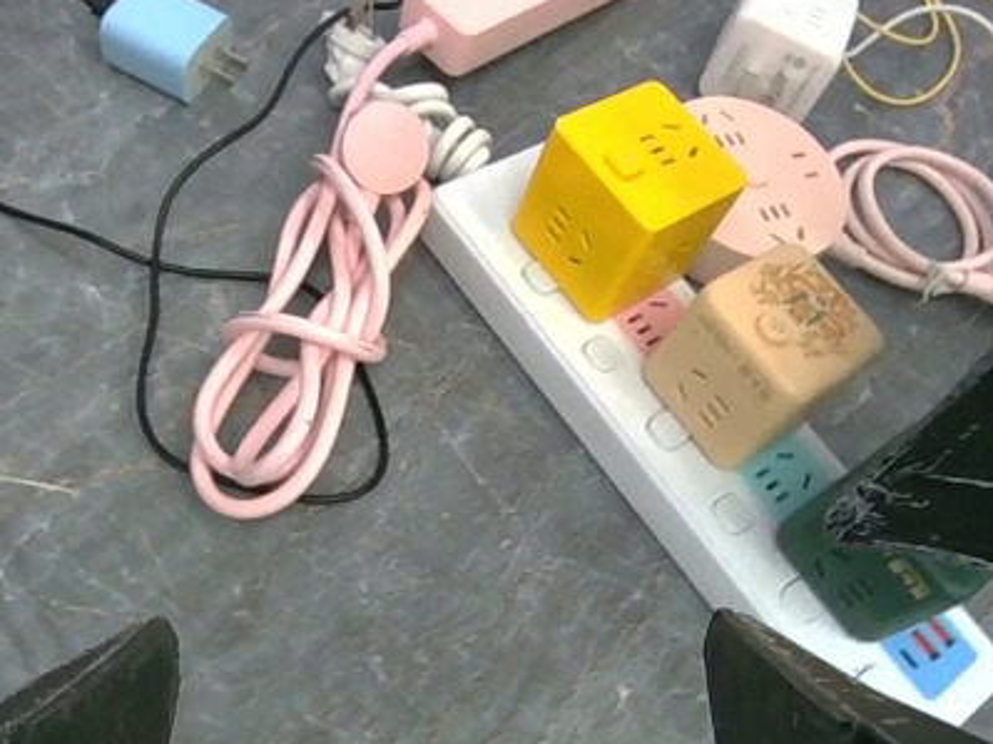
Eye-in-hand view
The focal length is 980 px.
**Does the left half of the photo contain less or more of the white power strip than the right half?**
less

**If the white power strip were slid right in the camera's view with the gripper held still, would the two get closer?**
no

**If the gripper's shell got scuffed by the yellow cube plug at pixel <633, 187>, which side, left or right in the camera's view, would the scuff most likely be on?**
right

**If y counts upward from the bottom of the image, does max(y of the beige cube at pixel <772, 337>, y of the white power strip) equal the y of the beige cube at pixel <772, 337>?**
yes

